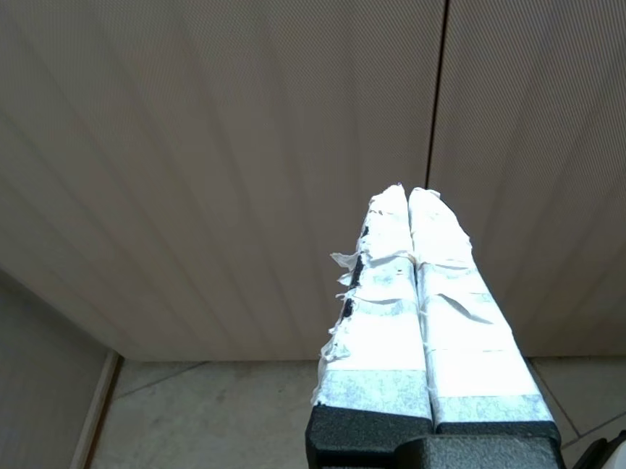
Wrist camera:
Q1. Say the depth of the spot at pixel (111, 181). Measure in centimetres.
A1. 38.4cm or so.

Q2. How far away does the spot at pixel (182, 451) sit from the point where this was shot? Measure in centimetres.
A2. About 72.4cm from the camera.

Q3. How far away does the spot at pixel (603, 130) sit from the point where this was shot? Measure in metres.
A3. Approximately 0.296m.

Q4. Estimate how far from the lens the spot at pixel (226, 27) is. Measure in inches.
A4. 10.3in, roughly.

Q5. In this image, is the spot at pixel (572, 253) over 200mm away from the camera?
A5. yep

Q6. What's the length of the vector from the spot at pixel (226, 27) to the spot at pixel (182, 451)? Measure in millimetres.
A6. Best guess: 652mm.

